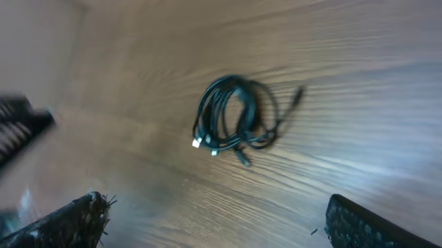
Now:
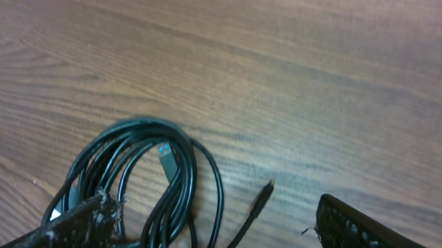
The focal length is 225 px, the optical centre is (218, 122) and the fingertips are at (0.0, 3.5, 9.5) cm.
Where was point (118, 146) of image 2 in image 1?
[214, 95]
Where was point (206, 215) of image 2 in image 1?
[268, 117]
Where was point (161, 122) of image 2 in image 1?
[231, 76]
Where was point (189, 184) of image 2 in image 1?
[253, 103]
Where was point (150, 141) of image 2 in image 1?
[230, 89]
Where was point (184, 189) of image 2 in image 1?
[251, 105]
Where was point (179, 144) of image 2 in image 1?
[244, 85]
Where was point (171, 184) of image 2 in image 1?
[243, 105]
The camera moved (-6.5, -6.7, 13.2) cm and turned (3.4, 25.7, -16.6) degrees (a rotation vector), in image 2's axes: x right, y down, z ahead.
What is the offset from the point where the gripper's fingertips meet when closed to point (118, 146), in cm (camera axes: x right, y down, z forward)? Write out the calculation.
Match in image 1: (214, 95)
Lens distortion: small
Corrected for the turn = (214, 95) rotated by (-3.4, -25.7, 16.6) degrees = (114, 91)
Parallax in y = 91 - 146 = -55 px
Pixels from centre = 91 - 122 = -31 px
Depth = (focal length * move down - pixels from centre * move ahead) / parallax = (225 * (-6.7) - (-31) * 13.2) / (-55) = (-1507.5 - (-409.2)) / (-55) = -1098.3 / (-55) = 20.0 cm
Right of the camera = (x - centre x) * depth / focal length = (118 - 218) * 20.0 / 225 = -8.9 cm
Down from the camera = (y - centre y) * depth / focal length = (146 - 122) * 20.0 / 225 = 2.1 cm
Offset = (right, down, depth) - fingertips = (-8.9, 2.1, 20.0) - (0.0, 3.5, 9.5) = (-8.9, -1.4, 10.5) cm
Would closing now pinch that exact spot? no
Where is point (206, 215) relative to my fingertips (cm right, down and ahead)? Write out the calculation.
Match in image 1: (268, 117)
Lens distortion: small
Corrected for the turn = (268, 117) rotated by (-3.4, -25.7, 16.6) degrees = (164, 130)
Parallax in y = 130 - 215 = -85 px
Pixels from centre = 130 - 122 = 8 px
Depth = (focal length * move down - pixels from centre * move ahead) / parallax = (225 * (-6.7) - 8 * 13.2) / (-85) = (-1507.5 - 105.6) / (-85) = -1613.1 / (-85) = 19.0 cm
Right of the camera = (x - centre x) * depth / focal length = (206 - 218) * 19.0 / 225 = -1.0 cm
Down from the camera = (y - centre y) * depth / focal length = (215 - 122) * 19.0 / 225 = 7.9 cm
Offset = (right, down, depth) - fingertips = (-1.0, 7.9, 19.0) - (0.0, 3.5, 9.5) = (-1.0, 4.4, 9.5) cm
Would closing now pinch that exact spot? no
